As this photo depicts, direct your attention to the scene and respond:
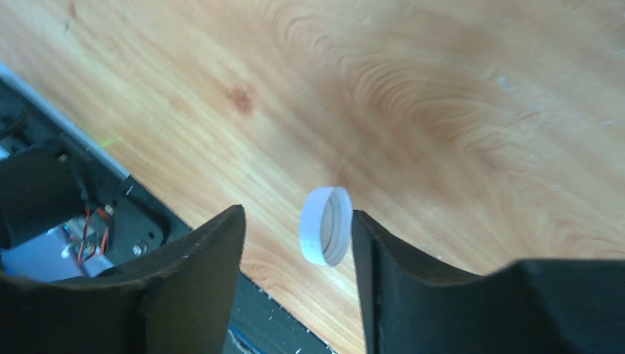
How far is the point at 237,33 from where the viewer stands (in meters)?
0.161

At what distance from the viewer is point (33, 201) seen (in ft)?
0.727

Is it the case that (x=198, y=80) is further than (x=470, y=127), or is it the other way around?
(x=198, y=80)

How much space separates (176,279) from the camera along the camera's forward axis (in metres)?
0.076

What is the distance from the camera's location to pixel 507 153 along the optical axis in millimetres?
133

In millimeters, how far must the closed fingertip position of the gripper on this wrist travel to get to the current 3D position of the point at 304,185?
35

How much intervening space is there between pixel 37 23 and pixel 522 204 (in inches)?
12.51

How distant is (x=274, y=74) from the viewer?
162 millimetres

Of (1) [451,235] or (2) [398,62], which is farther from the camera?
(1) [451,235]

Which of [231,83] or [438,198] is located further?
[231,83]

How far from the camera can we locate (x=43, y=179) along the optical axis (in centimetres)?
22.9

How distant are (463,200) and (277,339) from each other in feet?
0.612

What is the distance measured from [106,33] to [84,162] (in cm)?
10.7

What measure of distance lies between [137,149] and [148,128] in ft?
0.079

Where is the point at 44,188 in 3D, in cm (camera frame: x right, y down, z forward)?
(-19.3, 1.0, 22.8)

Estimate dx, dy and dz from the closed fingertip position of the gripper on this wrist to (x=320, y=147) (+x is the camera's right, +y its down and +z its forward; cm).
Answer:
(1.2, -3.3, 1.8)

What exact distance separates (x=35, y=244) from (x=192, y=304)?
0.407 metres

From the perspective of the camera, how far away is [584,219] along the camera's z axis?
131mm

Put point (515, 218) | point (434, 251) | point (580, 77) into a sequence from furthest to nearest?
point (434, 251)
point (515, 218)
point (580, 77)

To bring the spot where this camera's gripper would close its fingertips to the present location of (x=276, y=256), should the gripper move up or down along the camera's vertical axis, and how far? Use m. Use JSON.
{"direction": "down", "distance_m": 0.037}

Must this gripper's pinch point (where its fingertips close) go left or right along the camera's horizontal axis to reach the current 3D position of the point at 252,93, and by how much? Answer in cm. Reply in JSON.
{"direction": "left", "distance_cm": 2.5}

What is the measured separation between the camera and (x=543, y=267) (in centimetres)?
3.4

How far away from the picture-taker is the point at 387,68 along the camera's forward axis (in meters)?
0.139

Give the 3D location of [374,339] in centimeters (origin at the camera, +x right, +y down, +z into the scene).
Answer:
(1.9, 4.8, 9.3)

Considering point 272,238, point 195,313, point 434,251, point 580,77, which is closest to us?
point 195,313

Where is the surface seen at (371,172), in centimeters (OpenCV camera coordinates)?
(3.2, -0.2, 16.2)

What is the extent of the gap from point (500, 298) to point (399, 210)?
130 mm
